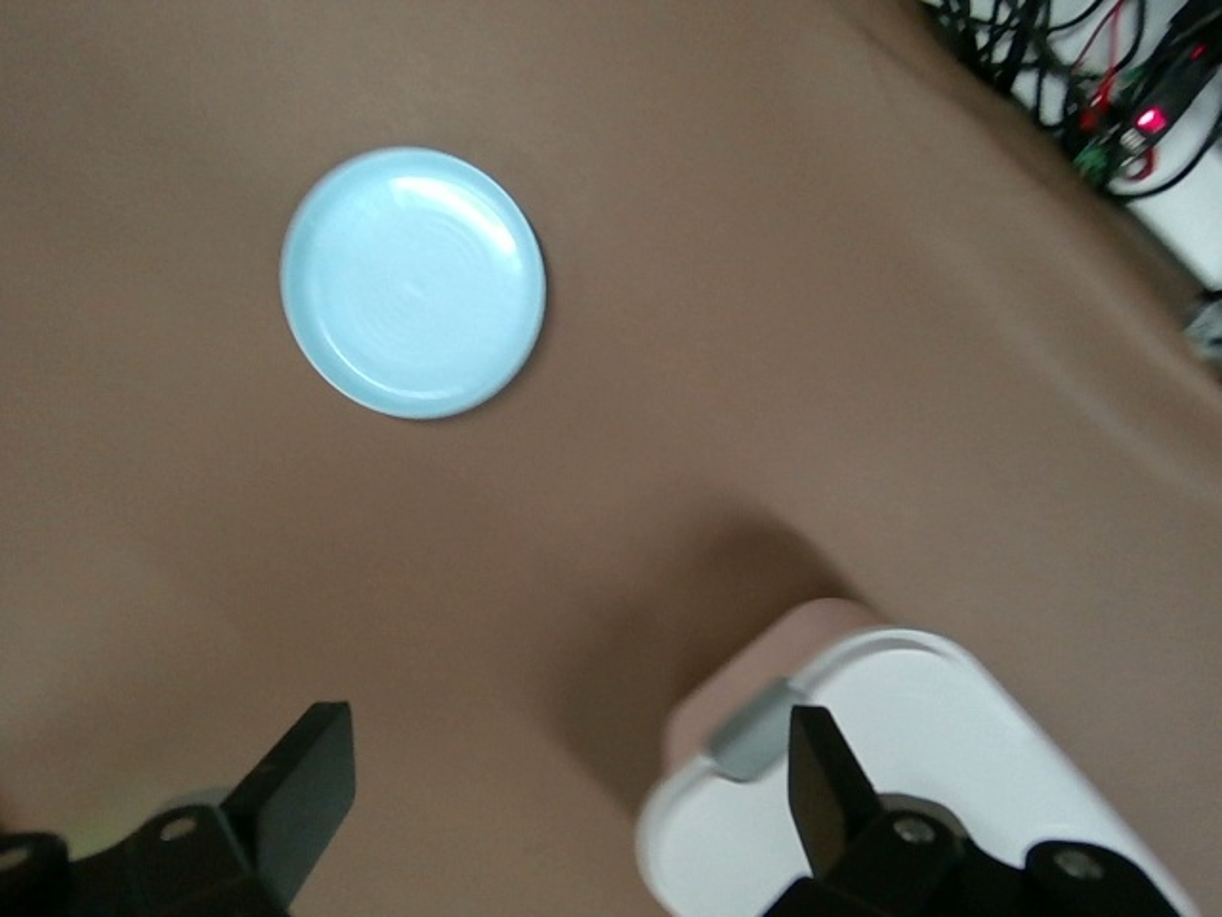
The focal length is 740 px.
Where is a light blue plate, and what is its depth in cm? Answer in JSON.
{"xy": [413, 287], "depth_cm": 53.5}
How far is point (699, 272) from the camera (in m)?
0.540
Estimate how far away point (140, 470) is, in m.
0.558
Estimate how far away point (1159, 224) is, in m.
0.532
